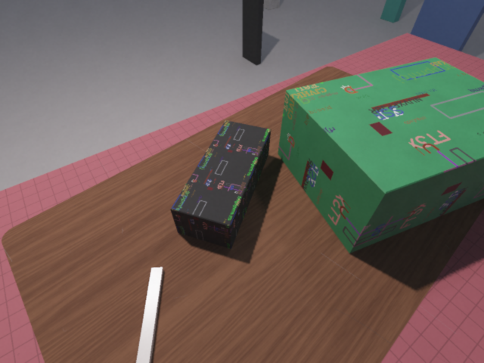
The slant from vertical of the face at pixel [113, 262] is 90°.
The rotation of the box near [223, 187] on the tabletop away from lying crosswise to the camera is 72°.
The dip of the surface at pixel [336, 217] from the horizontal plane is 90°.
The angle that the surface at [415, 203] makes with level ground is 90°.
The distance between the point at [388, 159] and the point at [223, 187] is 5.6 inches.
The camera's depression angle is 48°.
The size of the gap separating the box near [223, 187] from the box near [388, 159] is 0.5 inches.
